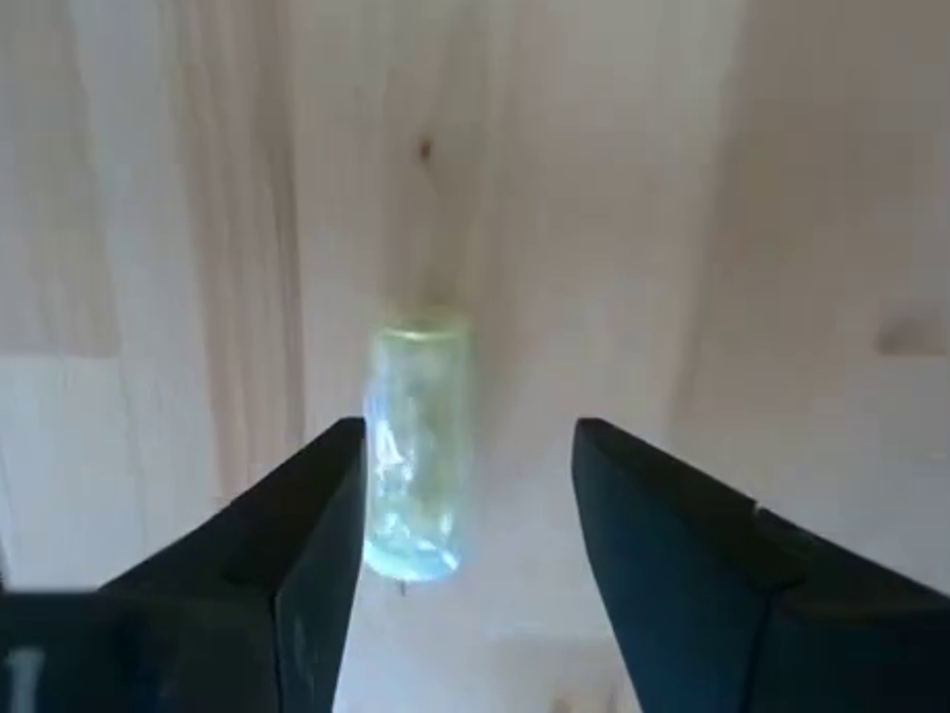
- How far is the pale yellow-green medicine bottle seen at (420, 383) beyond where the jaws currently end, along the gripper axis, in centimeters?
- 5.2 cm
